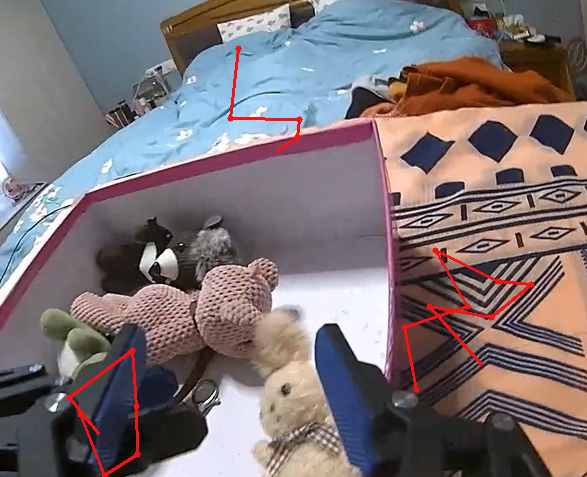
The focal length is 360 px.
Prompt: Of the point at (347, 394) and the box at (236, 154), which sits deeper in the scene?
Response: the box at (236, 154)

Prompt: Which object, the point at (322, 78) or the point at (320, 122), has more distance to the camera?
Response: the point at (322, 78)

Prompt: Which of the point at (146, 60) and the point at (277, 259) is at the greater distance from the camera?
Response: the point at (146, 60)

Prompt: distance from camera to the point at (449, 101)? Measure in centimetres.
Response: around 50 centimetres

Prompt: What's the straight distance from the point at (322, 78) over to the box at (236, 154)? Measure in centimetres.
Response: around 97 centimetres

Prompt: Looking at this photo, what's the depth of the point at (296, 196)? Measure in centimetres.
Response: around 28 centimetres

